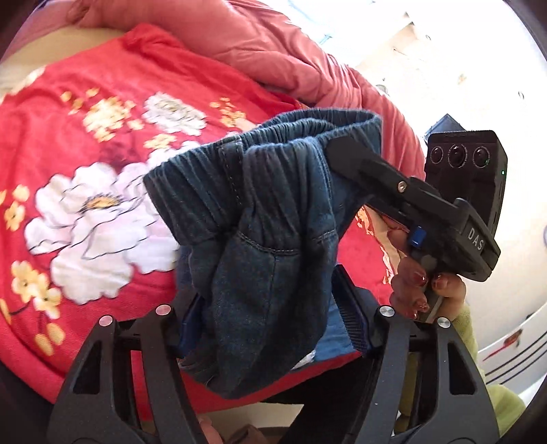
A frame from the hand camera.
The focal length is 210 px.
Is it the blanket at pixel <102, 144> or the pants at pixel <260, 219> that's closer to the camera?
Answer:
pants
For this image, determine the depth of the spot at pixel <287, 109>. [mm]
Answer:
540
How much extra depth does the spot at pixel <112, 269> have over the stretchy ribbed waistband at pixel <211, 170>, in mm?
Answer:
30
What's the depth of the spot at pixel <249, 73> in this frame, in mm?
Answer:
483
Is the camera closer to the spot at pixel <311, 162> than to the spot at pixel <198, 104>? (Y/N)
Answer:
Y
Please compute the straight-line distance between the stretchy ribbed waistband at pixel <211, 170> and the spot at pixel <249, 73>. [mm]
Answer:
553
